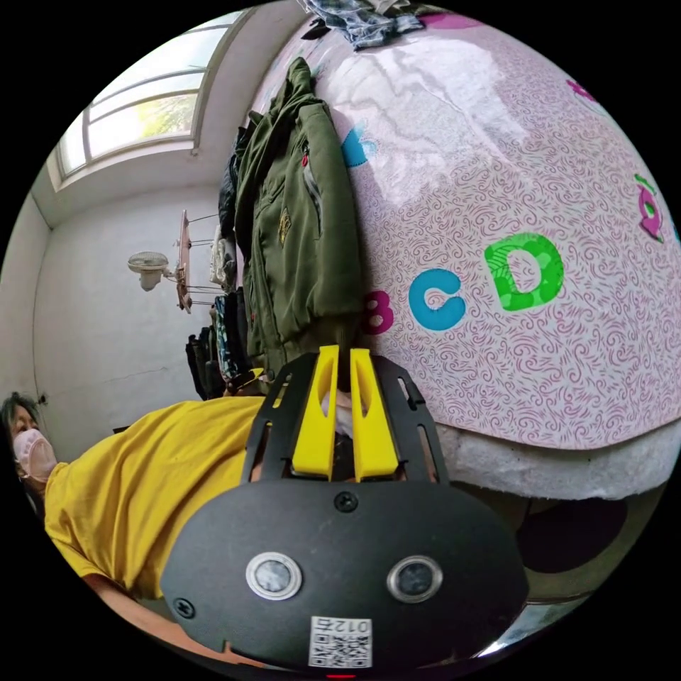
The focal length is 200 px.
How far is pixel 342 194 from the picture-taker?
131 millimetres

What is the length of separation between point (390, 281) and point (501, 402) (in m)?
0.106

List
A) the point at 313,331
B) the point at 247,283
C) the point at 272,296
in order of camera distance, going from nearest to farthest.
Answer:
the point at 313,331
the point at 272,296
the point at 247,283

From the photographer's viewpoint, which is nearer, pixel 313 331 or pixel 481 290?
pixel 481 290

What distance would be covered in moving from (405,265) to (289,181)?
0.663 feet

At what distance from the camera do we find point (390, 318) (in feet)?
0.469

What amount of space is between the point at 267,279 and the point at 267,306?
44mm

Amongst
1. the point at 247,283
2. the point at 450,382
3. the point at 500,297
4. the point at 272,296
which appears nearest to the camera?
the point at 500,297

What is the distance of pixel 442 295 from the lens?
4.19 inches

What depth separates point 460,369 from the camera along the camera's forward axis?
10.2 centimetres

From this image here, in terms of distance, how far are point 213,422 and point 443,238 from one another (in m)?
0.308

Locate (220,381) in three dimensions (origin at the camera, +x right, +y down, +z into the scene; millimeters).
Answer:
(-723, 203, 1035)

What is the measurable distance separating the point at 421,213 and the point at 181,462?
1.040 feet

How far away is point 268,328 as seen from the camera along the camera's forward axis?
0.999 ft

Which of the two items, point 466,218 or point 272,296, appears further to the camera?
point 272,296

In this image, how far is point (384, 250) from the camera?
0.137 metres

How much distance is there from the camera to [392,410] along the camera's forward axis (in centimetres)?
7.8

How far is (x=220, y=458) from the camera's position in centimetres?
17.6

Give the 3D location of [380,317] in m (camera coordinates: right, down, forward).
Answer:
(0.029, -0.023, 0.151)

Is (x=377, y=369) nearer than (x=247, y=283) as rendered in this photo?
Yes

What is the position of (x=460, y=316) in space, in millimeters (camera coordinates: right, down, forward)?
(65, -17, 98)

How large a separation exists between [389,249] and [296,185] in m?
0.155

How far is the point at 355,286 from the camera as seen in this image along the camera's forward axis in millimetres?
138
